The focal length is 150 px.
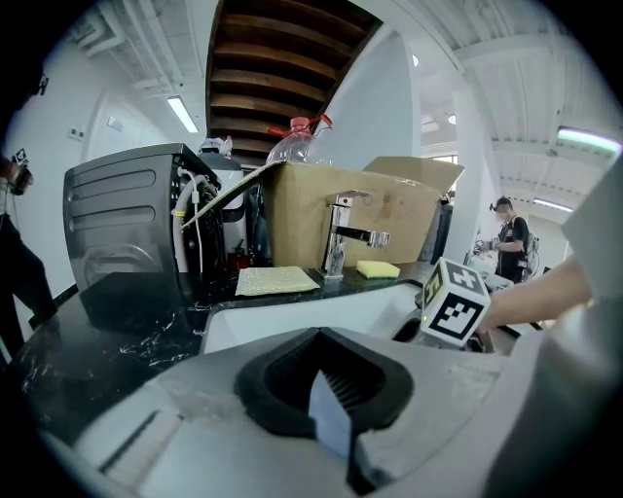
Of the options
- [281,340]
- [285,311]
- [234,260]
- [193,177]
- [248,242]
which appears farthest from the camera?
[248,242]

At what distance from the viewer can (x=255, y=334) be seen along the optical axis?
21.2 centimetres

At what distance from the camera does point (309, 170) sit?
0.884ft

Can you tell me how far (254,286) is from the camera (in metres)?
0.209

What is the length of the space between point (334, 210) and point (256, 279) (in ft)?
0.617

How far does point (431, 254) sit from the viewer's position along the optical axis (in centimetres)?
101.1

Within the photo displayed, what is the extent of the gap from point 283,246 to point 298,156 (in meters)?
0.272

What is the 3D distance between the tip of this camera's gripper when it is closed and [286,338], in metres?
0.037

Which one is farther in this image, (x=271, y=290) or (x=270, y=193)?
(x=270, y=193)

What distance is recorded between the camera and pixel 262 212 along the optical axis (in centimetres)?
128.8

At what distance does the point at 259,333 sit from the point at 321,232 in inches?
9.33

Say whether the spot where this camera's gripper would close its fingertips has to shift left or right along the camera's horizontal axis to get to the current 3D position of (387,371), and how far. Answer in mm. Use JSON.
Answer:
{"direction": "right", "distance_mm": 22}

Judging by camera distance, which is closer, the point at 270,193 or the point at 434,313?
the point at 434,313

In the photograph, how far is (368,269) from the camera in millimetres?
326

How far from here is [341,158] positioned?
1.253 m

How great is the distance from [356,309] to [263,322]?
0.611ft

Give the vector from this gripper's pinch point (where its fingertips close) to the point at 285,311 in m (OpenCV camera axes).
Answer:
(-0.056, 0.046, 0.120)

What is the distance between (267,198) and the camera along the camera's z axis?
39.8cm

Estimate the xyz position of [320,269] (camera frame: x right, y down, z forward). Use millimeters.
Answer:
(14, 43, 342)

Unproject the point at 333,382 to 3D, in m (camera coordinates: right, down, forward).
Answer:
(0.013, 0.092, 0.082)

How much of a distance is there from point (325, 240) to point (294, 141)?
0.335 m

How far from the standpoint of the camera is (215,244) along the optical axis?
649 millimetres

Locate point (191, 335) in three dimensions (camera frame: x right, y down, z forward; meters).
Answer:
(-0.130, 0.088, 0.115)

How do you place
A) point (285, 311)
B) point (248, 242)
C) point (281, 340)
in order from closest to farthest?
point (281, 340) → point (285, 311) → point (248, 242)

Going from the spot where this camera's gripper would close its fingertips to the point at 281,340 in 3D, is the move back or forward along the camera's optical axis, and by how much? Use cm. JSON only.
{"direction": "back", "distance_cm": 3.0}

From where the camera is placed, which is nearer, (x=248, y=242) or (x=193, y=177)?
(x=193, y=177)

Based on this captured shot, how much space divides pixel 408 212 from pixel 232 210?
111.3 centimetres
